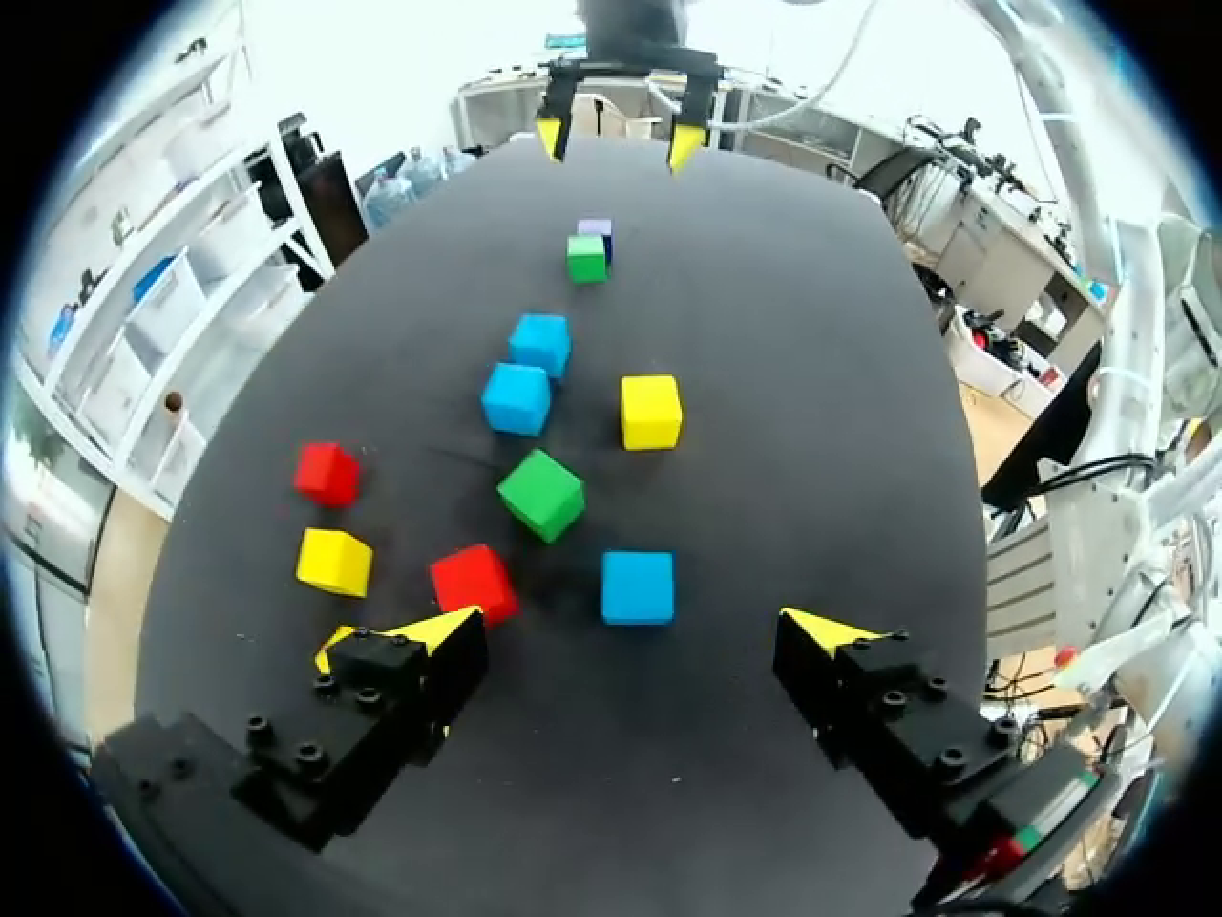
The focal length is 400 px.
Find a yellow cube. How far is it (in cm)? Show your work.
Pixel: (652, 411)
Edge pixels: (651, 377), (651, 447)
Size in the image = 447 − 377 = 70 px
True size ≈ 4.0 cm
Distance from the camera = focal length × true size / size in the image = 400 × 4.0 / 70 = 22.9 cm
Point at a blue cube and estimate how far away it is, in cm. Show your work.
Pixel: (638, 577)
Edge pixels: (602, 588), (673, 588)
Size in the image = 673 − 602 = 71 px
True size ≈ 3.1 cm
Distance from the camera = focal length × true size / size in the image = 400 × 3.1 / 71 = 17.5 cm
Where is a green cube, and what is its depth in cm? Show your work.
Pixel: (541, 491)
Edge pixels: (519, 519), (567, 471)
Size in the image = √((567 − 519)² + (519 − 471)²) = 68 px
True size ≈ 3.4 cm
Distance from the camera = focal length × true size / size in the image = 400 × 3.4 / 68 = 20.0 cm
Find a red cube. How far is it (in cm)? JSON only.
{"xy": [468, 577], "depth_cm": 16.8}
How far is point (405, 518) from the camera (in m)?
0.211
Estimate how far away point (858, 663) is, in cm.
6.2
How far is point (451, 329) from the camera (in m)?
0.287
